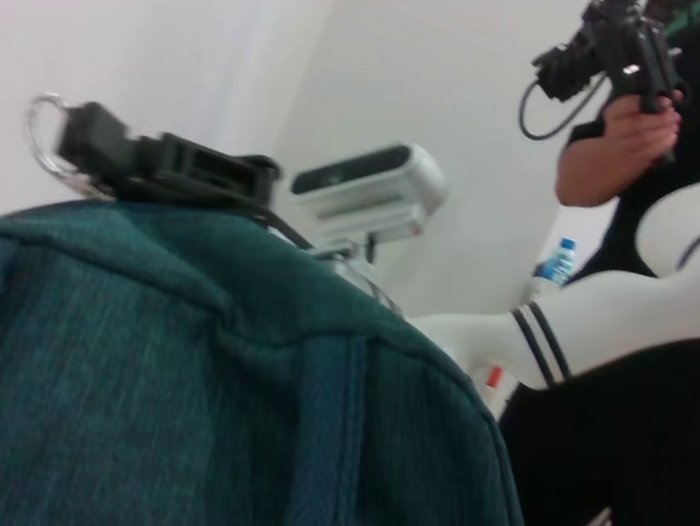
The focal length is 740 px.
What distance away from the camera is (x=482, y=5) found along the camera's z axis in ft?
5.366

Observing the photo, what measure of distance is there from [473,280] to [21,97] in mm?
1134

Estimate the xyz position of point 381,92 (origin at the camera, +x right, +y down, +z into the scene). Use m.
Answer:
(0.068, -0.369, 1.619)

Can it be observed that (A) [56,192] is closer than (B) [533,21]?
Yes

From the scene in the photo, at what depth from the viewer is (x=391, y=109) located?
1620 mm

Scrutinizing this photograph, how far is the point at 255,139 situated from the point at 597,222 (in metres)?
0.843

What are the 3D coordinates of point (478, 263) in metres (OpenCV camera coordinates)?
(0.287, 0.000, 1.655)

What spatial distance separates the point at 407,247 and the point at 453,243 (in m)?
0.105

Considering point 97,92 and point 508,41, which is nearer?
point 97,92

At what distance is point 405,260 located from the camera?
5.335ft

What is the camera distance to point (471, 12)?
1634mm

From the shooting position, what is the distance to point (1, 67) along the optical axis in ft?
2.146

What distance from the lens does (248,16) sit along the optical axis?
3.827ft

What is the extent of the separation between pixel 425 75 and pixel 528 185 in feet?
1.098

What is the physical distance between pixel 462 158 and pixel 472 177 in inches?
1.89

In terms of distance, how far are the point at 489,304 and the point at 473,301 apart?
0.122 feet

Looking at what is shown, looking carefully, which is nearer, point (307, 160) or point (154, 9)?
point (154, 9)

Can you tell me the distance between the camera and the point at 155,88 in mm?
957

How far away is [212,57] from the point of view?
3.588 feet

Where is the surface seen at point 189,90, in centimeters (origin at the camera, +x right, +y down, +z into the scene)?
(-22.9, -24.6, 106.2)

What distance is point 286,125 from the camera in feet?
5.217
